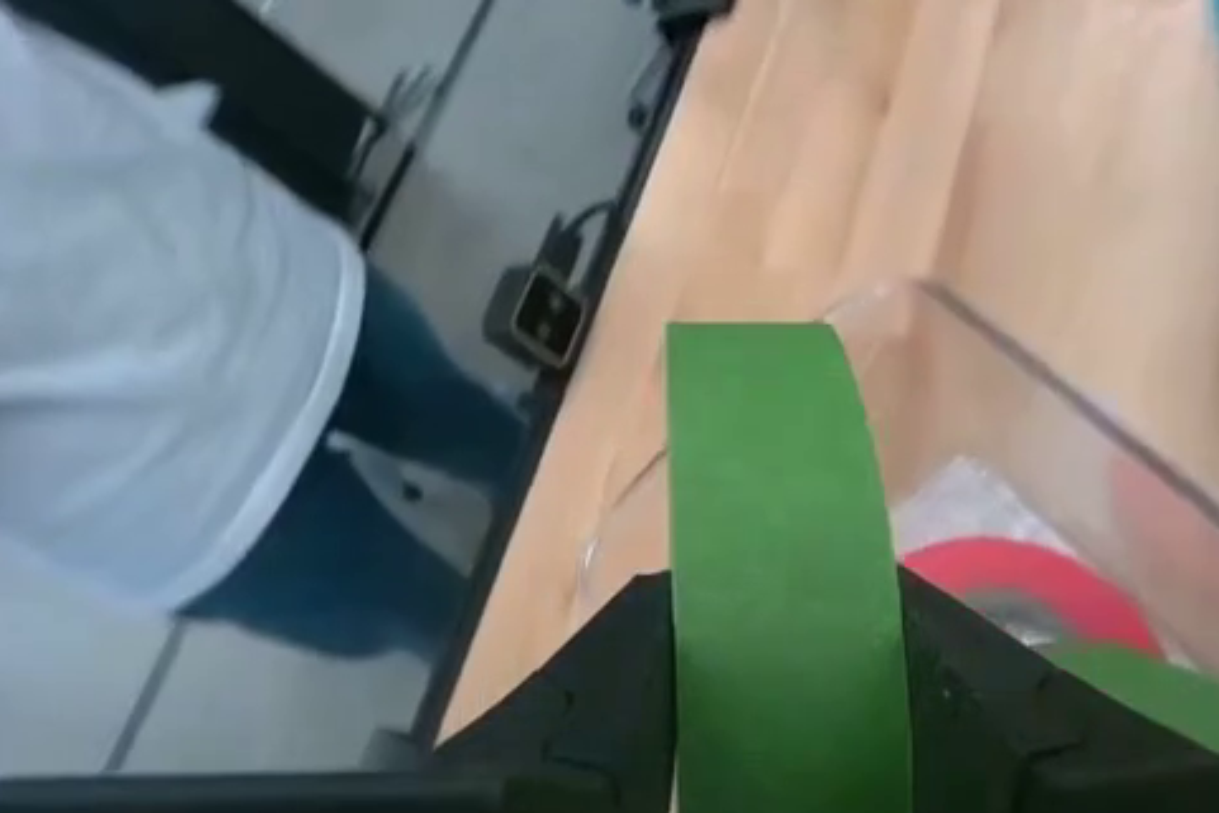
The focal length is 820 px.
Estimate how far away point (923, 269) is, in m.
0.381
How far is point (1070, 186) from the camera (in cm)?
36.0
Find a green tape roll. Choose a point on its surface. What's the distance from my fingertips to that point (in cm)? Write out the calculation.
Where the fingertips would meet: pixel (774, 602), depth ≈ 10.9 cm
Green tape roll: pixel (789, 654), depth ≈ 8.8 cm
Forward = object depth − fingertip depth = 8.8 − 10.9 = -2.1 cm
Right of the fingertips ≈ 0.0 cm
Down from the fingertips ≈ 0.2 cm
Distance = √(forward² + right² + down²) = √((-2.1)² + 0.0² + 0.2²) = 2.1 cm
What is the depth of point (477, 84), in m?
2.494
